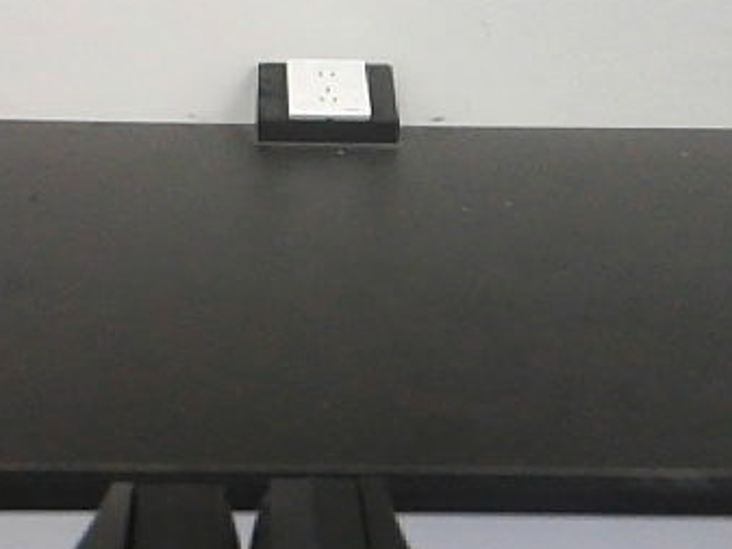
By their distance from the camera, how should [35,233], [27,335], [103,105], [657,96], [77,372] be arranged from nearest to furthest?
[77,372] → [27,335] → [35,233] → [103,105] → [657,96]

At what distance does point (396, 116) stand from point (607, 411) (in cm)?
58.2

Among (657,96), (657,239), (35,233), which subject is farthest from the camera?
(657,96)

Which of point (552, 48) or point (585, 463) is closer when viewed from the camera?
point (585, 463)

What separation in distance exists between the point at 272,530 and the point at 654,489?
1.447 ft

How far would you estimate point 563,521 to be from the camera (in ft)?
1.713

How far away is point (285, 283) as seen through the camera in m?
0.711

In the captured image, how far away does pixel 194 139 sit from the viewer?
107.3 centimetres

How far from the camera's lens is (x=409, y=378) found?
1.930 feet

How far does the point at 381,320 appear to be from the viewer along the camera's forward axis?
0.661 m

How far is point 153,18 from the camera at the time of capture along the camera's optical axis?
111.1 cm

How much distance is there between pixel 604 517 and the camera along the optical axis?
1.715 feet

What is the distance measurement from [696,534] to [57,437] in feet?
1.017

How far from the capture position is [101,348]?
1.960 feet

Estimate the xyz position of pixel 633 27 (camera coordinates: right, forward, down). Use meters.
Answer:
(0.280, 1.179, -0.262)

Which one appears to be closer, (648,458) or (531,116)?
(648,458)

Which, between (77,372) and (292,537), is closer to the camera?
(292,537)

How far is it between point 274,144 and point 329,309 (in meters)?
0.438

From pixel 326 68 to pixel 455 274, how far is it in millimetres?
452

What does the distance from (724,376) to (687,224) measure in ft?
0.942

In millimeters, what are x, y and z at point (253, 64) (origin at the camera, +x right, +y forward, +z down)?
(-121, 1141, -226)

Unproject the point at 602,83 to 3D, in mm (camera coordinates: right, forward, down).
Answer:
(253, 1197, -206)

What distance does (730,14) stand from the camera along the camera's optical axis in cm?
118.6
